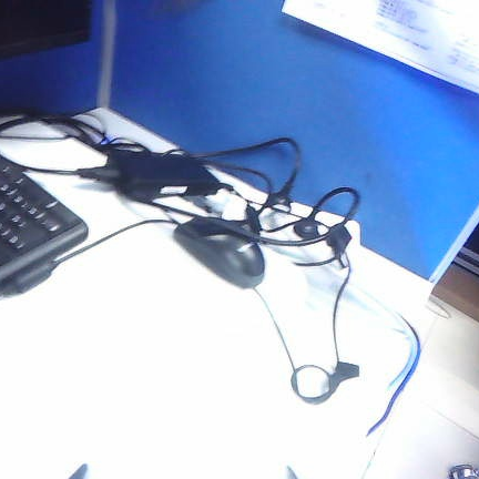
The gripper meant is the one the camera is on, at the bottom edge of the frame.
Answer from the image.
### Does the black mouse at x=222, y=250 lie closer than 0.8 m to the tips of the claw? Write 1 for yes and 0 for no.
1

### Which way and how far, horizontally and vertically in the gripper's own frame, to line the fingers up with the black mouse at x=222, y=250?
left: 0.007 m / down: 0.147 m

